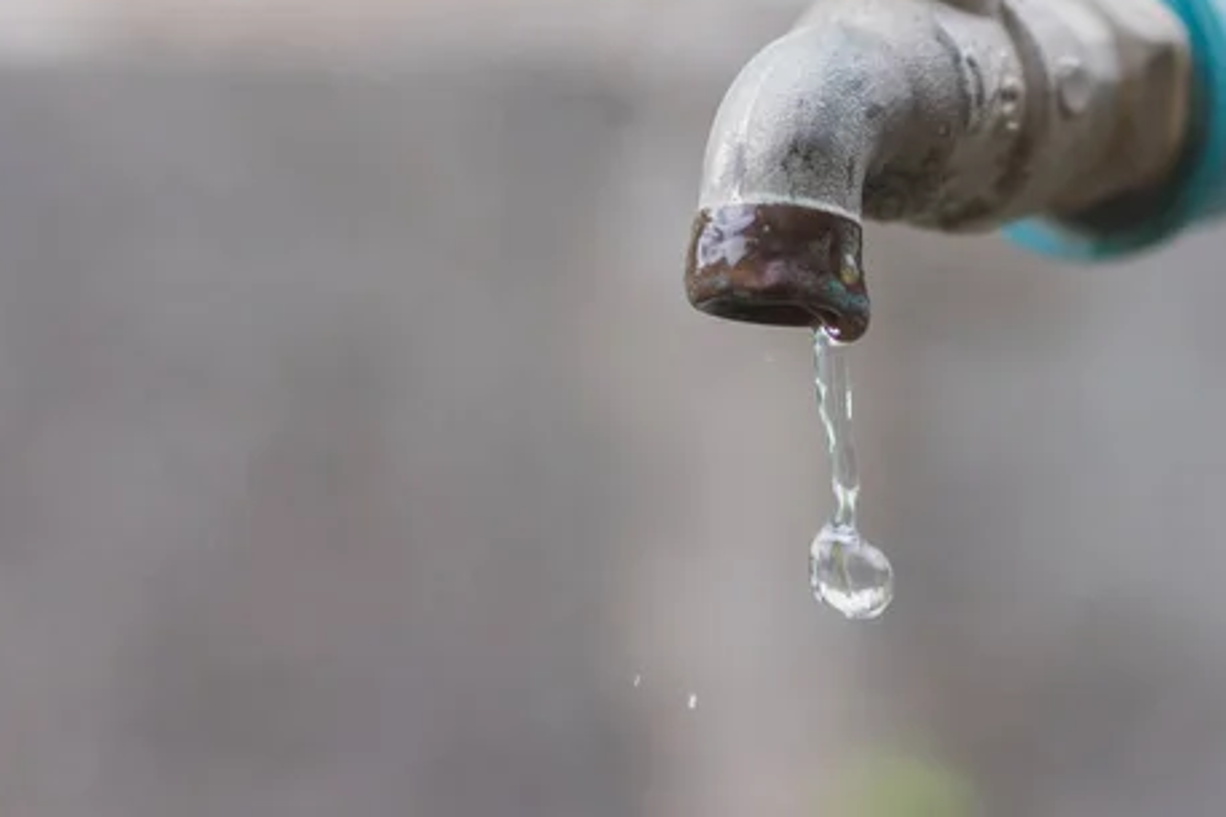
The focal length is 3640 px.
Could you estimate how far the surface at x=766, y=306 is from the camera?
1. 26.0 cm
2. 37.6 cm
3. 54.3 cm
2
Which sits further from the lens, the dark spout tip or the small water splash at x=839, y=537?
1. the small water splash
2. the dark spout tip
1
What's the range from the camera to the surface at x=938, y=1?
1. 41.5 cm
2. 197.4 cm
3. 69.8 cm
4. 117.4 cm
1
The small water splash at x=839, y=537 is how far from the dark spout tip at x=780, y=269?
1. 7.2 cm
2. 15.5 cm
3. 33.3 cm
1
